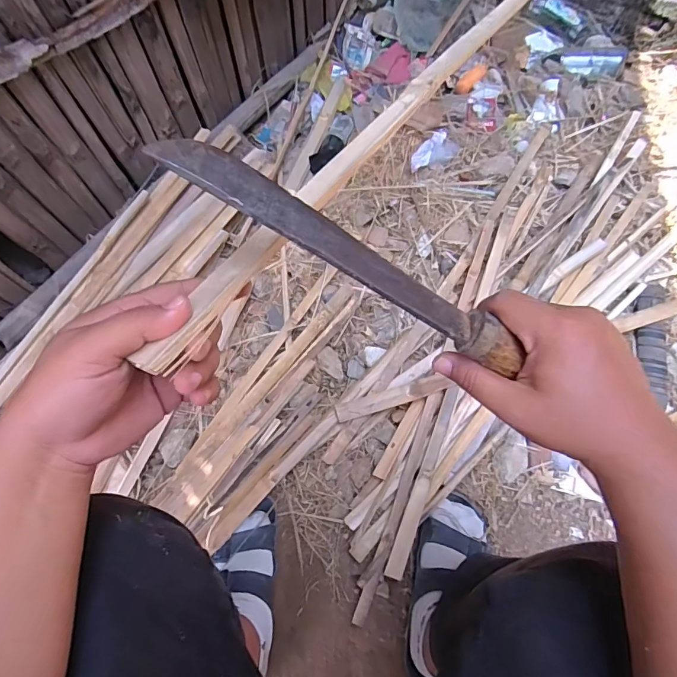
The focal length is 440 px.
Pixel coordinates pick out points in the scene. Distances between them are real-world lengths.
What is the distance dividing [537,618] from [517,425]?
0.153 m

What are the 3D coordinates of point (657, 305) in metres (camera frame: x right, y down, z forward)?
(0.586, -0.060, 0.803)

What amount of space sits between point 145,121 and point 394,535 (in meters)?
0.847

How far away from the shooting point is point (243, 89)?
3.290 feet

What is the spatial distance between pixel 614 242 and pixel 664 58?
0.643m

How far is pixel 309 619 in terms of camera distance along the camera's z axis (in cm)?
65.9

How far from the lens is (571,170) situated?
0.963 metres

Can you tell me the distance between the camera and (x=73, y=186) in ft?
2.530

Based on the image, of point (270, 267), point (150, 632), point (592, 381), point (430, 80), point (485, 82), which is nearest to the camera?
point (592, 381)

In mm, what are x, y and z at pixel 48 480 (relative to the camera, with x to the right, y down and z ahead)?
(-165, 80, 247)

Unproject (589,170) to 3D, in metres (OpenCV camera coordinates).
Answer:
(0.533, -0.358, 0.932)

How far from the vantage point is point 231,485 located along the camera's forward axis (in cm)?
68.4

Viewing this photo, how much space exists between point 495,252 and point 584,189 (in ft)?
0.872

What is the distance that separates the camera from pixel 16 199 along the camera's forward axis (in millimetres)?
698

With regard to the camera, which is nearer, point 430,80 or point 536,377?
point 536,377

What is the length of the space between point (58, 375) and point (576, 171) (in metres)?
1.061

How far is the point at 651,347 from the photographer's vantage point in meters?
0.773

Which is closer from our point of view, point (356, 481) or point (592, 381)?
point (592, 381)

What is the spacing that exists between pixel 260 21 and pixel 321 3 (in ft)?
0.814

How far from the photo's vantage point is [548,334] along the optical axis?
0.261 meters

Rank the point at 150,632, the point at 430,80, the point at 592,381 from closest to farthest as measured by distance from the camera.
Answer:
1. the point at 592,381
2. the point at 150,632
3. the point at 430,80

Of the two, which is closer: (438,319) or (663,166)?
(438,319)

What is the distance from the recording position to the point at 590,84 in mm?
1095
